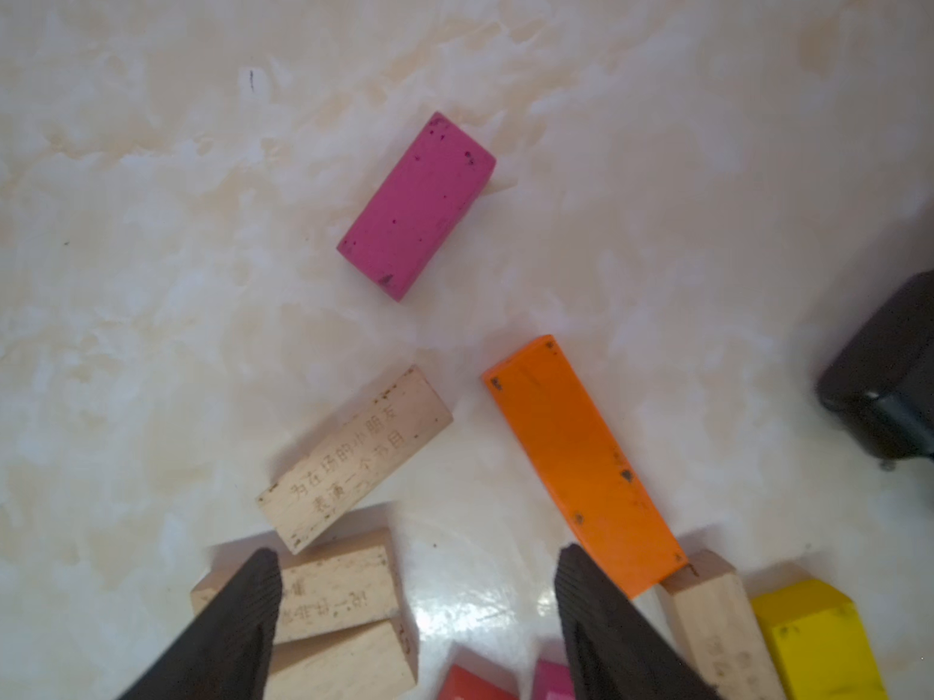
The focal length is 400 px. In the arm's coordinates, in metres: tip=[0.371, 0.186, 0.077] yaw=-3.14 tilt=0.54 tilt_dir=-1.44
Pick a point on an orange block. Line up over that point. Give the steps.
Orange block: pixel (586, 473)
Spot straight below the gripper: (425, 490)
Gap right in the image ≈ 0.057 m
Gap up in the image ≈ 0.011 m
Image right, in the arm's axes = (cos(yaw), sin(yaw)) = (cos(-3.14), sin(-3.14)) = (-1.000, -0.002)
Image up, in the arm's axes = (-sin(yaw), cos(yaw)) = (0.002, -1.000)
Move = gap right × image right + gap up × image up = 0.057 × (-1.000, -0.002) + 0.011 × (0.002, -1.000) = (-0.057, -0.011) m
Target = tip + move = (0.371, 0.186) + (-0.057, -0.011) = (0.314, 0.175) m
Distance to move = √((-0.057)² + (-0.011)²) = 0.058 m
Lined up before moving (within 0.02 m)? 0.058 ≥ 0.02, so no
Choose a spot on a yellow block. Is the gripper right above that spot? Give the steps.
Yellow block: pixel (806, 616)
Spot straight below the gripper: (425, 490)
Gap right in the image ≈ 0.132 m
Gap up in the image ≈ -0.033 m
Image right, in the arm's axes = (cos(yaw), sin(yaw)) = (cos(-3.14), sin(-3.14)) = (-1.000, -0.002)
Image up, in the arm's axes = (-sin(yaw), cos(yaw)) = (0.002, -1.000)
Move = gap right × image right + gap up × image up = 0.132 × (-1.000, -0.002) + (-0.033) × (0.002, -1.000) = (-0.132, 0.033) m
Target = tip + move = (0.371, 0.186) + (-0.132, 0.033) = (0.239, 0.219) m
Distance to move = √((-0.132)² + 0.033²) = 0.136 m
Lined up (within 0.02 m)? 0.136 ≥ 0.02, so no
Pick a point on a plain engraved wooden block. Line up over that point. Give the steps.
Plain engraved wooden block: pixel (394, 425)
Spot straight below the gripper: (425, 490)
Gap right in the image ≈ -0.011 m
Gap up in the image ≈ 0.025 m
Image right, in the arm's axes = (cos(yaw), sin(yaw)) = (cos(-3.14), sin(-3.14)) = (-1.000, -0.002)
Image up, in the arm's axes = (-sin(yaw), cos(yaw)) = (0.002, -1.000)
Move = gap right × image right + gap up × image up = -0.011 × (-1.000, -0.002) + 0.025 × (0.002, -1.000) = (0.011, -0.025) m
Target = tip + move = (0.371, 0.186) + (0.011, -0.025) = (0.382, 0.161) m
Distance to move = √(0.011² + (-0.025)²) = 0.027 m
Lined up before moving (within 0.02 m)? 0.027 ≥ 0.02, so no
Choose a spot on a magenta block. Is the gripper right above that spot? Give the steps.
Magenta block: pixel (434, 183)
Spot straight below the gripper: (425, 490)
Gap right in the image ≈ 0.003 m
Gap up in the image ≈ 0.107 m
Image right, in the arm's axes = (cos(yaw), sin(yaw)) = (cos(-3.14), sin(-3.14)) = (-1.000, -0.002)
Image up, in the arm's axes = (-sin(yaw), cos(yaw)) = (0.002, -1.000)
Move = gap right × image right + gap up × image up = 0.003 × (-1.000, -0.002) + 0.107 × (0.002, -1.000) = (-0.003, -0.107) m
Target = tip + move = (0.371, 0.186) + (-0.003, -0.107) = (0.368, 0.079) m
Distance to move = √((-0.003)² + (-0.107)²) = 0.107 m
Lined up (within 0.02 m)? 0.107 ≥ 0.02, so no
